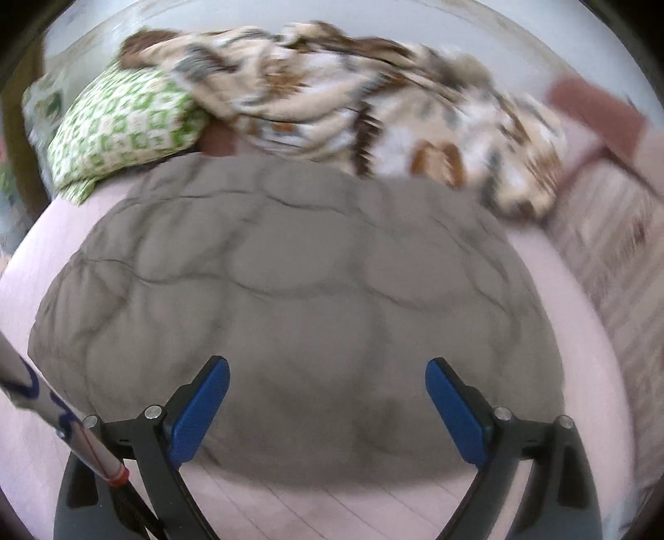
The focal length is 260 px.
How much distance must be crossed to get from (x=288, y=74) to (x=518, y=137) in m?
0.527

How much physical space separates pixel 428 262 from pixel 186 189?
0.224 metres

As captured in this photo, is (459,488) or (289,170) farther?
(289,170)

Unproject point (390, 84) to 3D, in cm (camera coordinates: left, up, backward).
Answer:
(-11.5, 37.2, -35.3)

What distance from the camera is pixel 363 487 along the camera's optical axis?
136 millimetres

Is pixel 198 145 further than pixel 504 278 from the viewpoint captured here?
Yes

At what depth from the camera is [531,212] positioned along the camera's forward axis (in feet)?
1.380

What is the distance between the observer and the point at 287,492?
5.15 inches

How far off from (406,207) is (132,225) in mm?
255

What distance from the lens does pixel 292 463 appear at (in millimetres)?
146

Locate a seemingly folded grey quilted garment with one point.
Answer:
[290, 299]

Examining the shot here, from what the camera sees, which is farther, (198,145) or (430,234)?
(198,145)

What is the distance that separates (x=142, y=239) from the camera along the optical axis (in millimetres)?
173

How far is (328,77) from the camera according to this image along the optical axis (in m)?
0.356

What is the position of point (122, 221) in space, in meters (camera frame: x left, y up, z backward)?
(0.199, 0.063, -0.183)

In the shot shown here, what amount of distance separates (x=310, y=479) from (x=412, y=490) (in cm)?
7.4

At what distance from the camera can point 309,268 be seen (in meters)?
0.171

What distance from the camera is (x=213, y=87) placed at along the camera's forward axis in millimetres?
299
